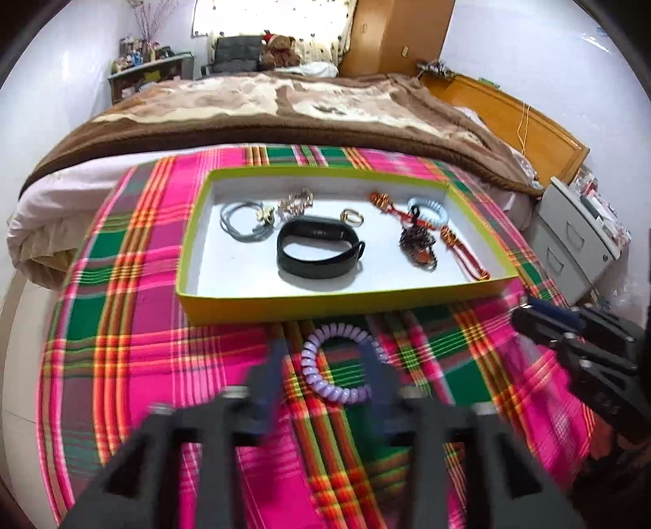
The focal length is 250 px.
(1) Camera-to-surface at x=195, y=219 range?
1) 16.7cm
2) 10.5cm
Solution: 1
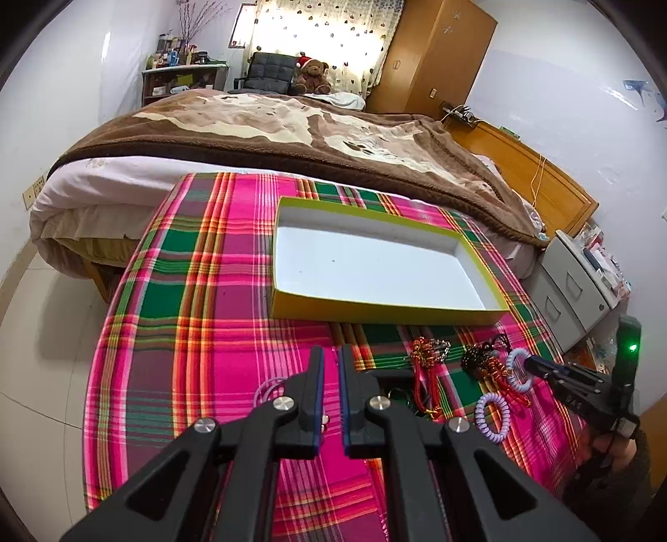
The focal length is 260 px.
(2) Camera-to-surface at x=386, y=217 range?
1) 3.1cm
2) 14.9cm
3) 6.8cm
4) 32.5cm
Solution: 4
